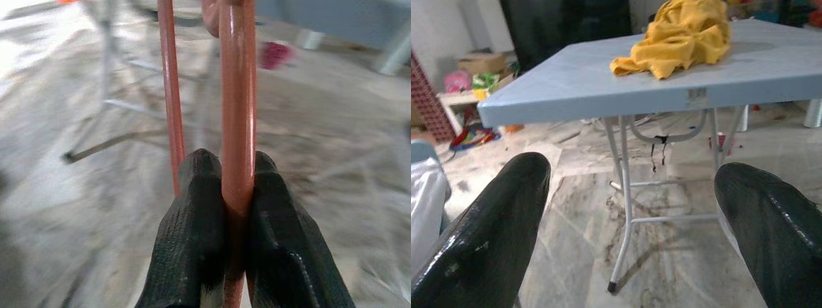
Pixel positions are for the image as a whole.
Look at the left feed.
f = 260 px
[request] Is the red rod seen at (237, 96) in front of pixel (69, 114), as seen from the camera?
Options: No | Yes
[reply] Yes
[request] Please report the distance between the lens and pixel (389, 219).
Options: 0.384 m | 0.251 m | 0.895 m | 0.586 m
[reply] 0.895 m
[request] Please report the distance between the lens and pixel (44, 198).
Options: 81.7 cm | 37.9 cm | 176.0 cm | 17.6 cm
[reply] 81.7 cm
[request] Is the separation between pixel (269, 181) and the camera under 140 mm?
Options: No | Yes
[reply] Yes
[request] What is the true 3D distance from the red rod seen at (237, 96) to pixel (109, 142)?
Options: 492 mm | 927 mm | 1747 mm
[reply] 927 mm
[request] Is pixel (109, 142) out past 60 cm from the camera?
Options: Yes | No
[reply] Yes
